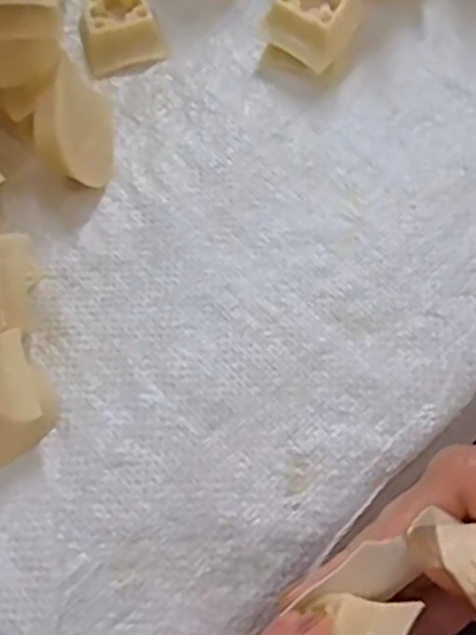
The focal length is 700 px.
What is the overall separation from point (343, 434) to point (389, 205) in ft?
0.357

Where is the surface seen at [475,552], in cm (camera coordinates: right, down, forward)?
(6.0, 5.9, 17.4)

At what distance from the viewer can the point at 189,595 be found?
0.813 feet

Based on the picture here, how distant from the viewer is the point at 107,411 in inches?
10.94

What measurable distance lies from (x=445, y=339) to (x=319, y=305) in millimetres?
54

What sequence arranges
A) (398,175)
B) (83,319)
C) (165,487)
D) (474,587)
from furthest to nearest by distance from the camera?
(398,175), (83,319), (165,487), (474,587)

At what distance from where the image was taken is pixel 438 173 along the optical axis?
0.327 metres

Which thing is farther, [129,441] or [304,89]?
[304,89]

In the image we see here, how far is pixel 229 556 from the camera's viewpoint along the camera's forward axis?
10.01 inches

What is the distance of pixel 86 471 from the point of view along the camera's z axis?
0.267 m

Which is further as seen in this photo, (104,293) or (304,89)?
(304,89)

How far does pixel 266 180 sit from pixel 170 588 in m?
0.182

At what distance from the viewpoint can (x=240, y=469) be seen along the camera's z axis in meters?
0.268

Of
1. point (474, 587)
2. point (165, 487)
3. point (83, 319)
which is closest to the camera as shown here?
point (474, 587)

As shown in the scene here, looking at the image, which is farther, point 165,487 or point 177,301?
point 177,301

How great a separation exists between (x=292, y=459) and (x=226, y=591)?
0.055 metres

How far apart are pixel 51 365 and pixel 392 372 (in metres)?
0.139

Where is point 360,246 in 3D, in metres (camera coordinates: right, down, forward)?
(0.054, -0.031, 0.310)

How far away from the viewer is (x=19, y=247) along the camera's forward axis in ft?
0.902

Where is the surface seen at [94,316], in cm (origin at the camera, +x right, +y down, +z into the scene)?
(-6.0, 0.0, 29.5)

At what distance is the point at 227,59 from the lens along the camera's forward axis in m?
0.352

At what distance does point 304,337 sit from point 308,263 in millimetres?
35

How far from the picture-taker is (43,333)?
0.292 metres
